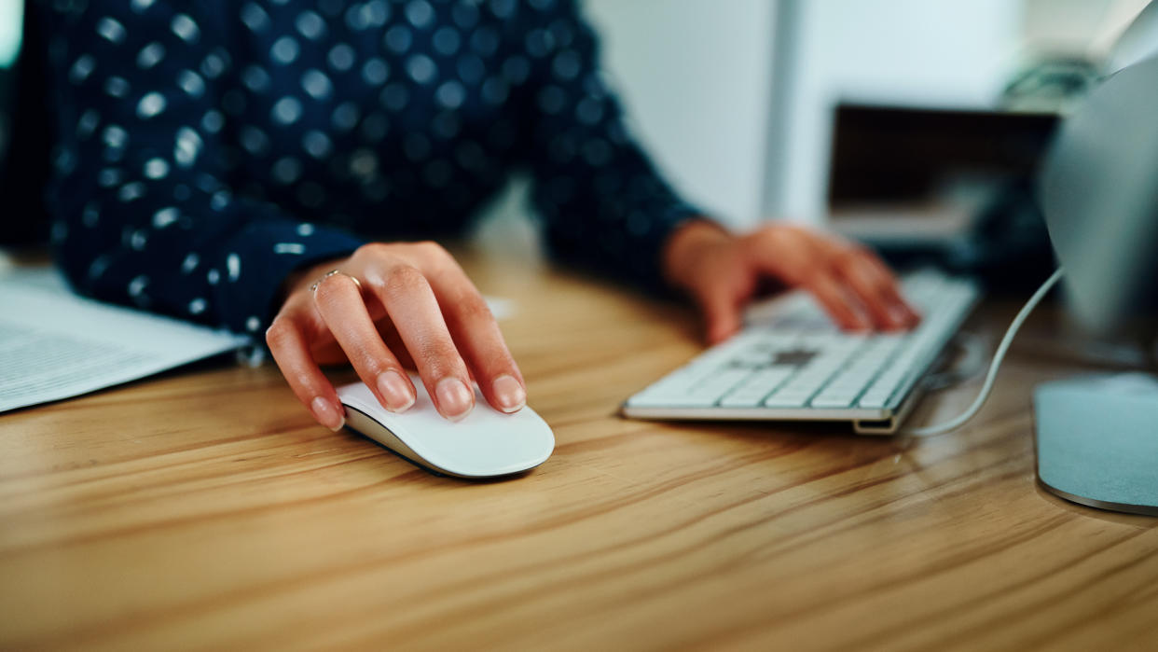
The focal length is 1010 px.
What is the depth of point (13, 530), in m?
0.39
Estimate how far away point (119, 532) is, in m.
0.39
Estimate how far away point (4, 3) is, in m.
0.87
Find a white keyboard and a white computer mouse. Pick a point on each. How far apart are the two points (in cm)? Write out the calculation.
White keyboard: at (814, 365), depth ≈ 59.1 cm
White computer mouse: at (452, 437), depth ≈ 44.7 cm
Offset across the image ≈ 19.7 cm
Depth offset = 59.1 − 44.7 = 14.4 cm
Straight-line distance = √(offset across the image² + depth offset²) = √(19.7² + 14.4²) = 24.4 cm
